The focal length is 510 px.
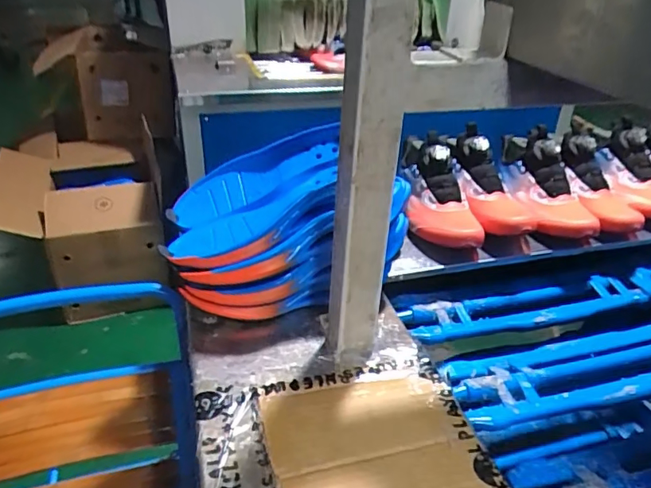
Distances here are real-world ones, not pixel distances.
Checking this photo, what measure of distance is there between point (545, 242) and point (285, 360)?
442 millimetres

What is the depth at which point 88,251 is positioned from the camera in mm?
1589

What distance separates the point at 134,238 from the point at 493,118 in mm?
1227

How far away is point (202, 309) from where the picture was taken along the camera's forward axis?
56.7 centimetres

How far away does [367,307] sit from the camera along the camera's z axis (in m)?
0.50

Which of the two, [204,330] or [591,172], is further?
[591,172]

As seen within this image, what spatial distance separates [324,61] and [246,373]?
1.73 metres

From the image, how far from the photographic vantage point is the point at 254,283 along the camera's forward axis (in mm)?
538

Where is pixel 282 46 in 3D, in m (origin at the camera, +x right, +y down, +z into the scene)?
(-0.173, -0.802, 2.051)

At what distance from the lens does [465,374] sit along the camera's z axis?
57.3cm

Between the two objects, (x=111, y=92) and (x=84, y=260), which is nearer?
(x=84, y=260)

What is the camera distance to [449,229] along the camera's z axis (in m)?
0.70

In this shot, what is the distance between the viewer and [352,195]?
0.43m

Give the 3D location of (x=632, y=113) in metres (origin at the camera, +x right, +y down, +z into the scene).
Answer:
(0.518, -0.221, 0.854)

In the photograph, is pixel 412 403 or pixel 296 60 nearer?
pixel 412 403

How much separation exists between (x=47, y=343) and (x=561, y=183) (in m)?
1.52

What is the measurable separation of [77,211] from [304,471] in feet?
4.81

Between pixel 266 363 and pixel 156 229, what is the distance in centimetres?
122.5

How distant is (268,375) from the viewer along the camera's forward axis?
506 mm

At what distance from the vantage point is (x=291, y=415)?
463 millimetres

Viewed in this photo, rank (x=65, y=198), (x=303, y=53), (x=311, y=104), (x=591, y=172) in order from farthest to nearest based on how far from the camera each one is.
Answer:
(x=303, y=53) → (x=65, y=198) → (x=311, y=104) → (x=591, y=172)

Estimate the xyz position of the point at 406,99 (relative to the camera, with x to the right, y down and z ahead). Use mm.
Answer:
(62, -110, 385)

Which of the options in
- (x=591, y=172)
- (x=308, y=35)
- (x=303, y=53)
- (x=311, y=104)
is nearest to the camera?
(x=591, y=172)
